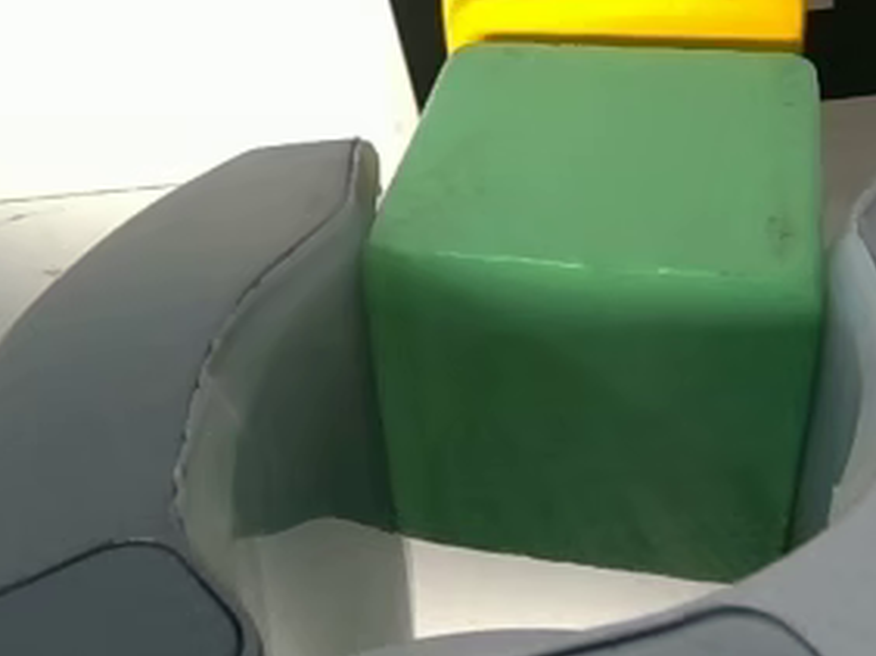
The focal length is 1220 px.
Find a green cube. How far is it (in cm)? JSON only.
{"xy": [594, 240], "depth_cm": 10.5}
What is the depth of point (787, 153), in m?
0.112
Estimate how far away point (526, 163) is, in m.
0.116
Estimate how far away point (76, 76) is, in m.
0.259
